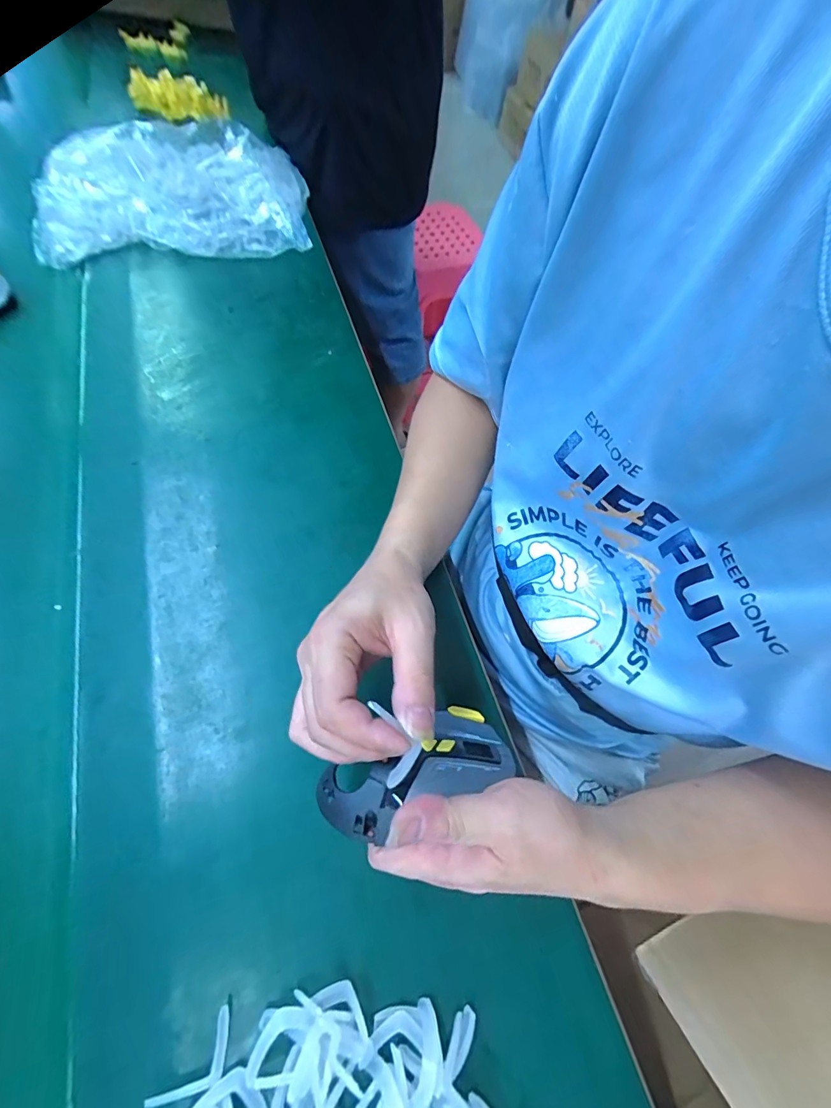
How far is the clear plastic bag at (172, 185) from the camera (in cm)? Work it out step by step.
Endpoints: (33, 195), (305, 181)
Real size ≈ 39.0 cm
Apparent size = sqrt((305 - 33)^2 + (195 - 181)^2) = 272 px
Focal length ≈ 420 px
Depth = focal length * real size / apparent size = 420 * 39.0 / 272 = 60.2 cm
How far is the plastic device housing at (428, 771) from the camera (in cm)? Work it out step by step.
Endpoints: (326, 821), (497, 732)
Real size ≈ 11.6 cm
Apparent size = sqrt((497 - 326)^2 + (821 - 732)^2) = 193 px
Depth = focal length * real size / apparent size = 420 * 11.6 / 193 = 25.2 cm
